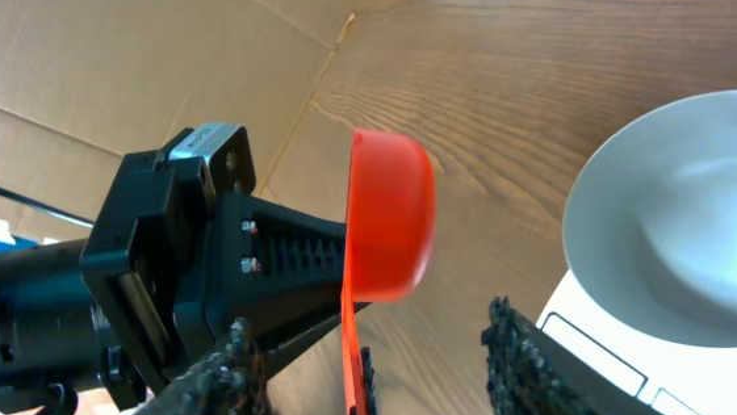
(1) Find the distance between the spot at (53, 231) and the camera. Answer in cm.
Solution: 77.7
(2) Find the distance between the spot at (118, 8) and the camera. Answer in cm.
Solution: 70.7
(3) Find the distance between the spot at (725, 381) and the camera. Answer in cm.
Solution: 20.8
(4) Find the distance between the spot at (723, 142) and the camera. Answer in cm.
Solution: 21.5
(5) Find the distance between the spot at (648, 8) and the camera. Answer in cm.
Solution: 34.0
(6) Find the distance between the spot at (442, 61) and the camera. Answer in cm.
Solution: 55.0
